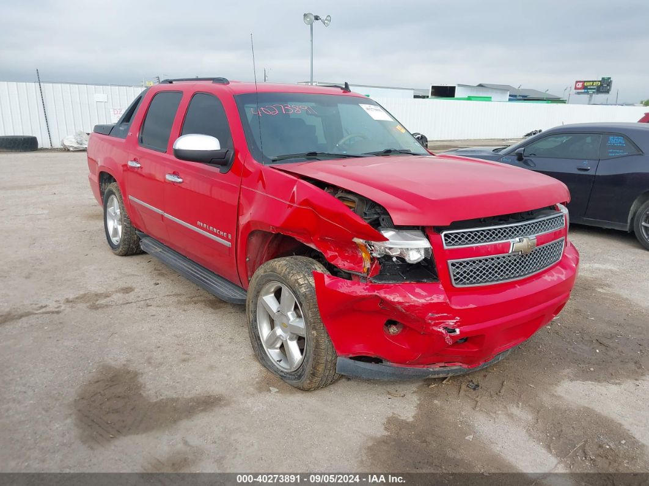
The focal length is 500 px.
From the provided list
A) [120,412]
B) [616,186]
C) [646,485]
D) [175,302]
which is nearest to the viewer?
[646,485]

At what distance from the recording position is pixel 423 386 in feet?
10.5

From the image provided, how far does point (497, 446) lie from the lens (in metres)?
2.65

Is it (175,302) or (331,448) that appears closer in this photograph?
(331,448)

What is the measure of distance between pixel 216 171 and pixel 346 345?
64.9 inches

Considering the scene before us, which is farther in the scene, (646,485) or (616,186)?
(616,186)

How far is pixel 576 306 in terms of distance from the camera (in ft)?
15.1

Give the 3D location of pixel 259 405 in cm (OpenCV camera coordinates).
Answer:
(-38, 96, 296)

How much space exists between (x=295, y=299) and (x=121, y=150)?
126 inches

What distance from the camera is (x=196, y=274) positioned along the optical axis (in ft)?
13.6

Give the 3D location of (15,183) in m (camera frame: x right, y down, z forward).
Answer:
(-6.54, -1.25, 10.62)

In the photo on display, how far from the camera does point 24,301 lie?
4414mm

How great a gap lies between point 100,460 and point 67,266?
136 inches

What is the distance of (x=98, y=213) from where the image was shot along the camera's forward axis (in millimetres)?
7992

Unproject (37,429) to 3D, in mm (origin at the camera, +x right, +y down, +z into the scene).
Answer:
(-1536, 998, 2686)

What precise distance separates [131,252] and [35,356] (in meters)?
2.35

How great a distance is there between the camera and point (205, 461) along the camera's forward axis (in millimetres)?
2486

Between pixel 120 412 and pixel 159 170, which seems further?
pixel 159 170

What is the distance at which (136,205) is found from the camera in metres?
4.95

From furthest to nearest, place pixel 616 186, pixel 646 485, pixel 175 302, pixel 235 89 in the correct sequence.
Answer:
pixel 616 186 → pixel 175 302 → pixel 235 89 → pixel 646 485

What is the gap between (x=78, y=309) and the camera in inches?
168

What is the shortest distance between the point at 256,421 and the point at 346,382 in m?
0.68

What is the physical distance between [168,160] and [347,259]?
2271mm
